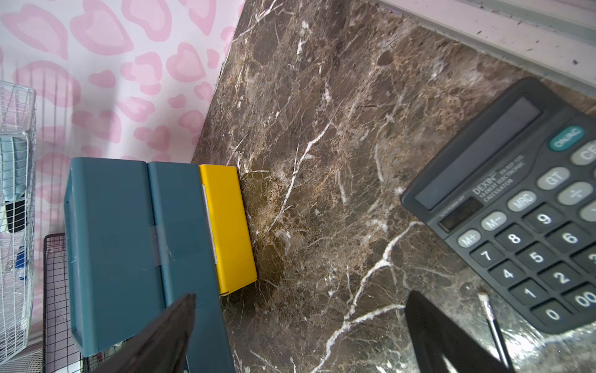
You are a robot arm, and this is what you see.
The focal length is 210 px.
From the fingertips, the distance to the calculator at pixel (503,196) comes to eighteen centimetres.
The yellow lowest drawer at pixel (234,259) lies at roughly thirty-four centimetres from the camera.
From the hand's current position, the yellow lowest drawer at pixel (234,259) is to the left.
